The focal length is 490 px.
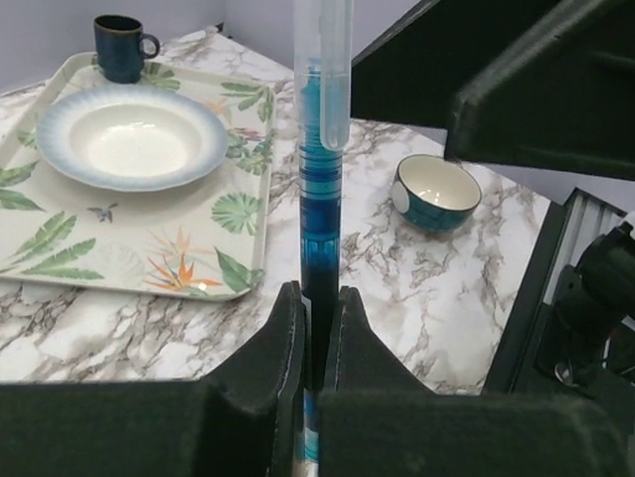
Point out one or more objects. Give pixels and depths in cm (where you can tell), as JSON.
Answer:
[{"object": "clear pen cap", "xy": [323, 46]}, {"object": "blue pen", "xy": [318, 219], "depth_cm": 11.2}]

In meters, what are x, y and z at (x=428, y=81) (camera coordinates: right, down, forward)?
(0.031, -0.043, 0.132)

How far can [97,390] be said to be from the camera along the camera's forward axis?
0.035 m

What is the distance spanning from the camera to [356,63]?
0.120 meters

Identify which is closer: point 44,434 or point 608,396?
point 44,434

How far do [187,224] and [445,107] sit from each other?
455mm

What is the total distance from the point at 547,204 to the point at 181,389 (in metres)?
0.810

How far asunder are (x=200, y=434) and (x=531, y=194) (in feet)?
2.657

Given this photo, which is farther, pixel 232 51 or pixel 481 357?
pixel 232 51

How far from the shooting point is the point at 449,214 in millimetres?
587

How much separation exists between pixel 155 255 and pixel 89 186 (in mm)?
125

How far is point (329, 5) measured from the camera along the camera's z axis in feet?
0.295

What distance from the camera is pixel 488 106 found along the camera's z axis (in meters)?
0.091

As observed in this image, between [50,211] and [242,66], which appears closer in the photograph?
[50,211]

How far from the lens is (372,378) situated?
7.9 cm

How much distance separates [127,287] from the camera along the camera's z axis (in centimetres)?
47.4

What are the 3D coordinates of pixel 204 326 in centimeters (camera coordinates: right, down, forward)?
(-10.8, 8.4, 47.3)

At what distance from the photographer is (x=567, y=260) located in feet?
2.158
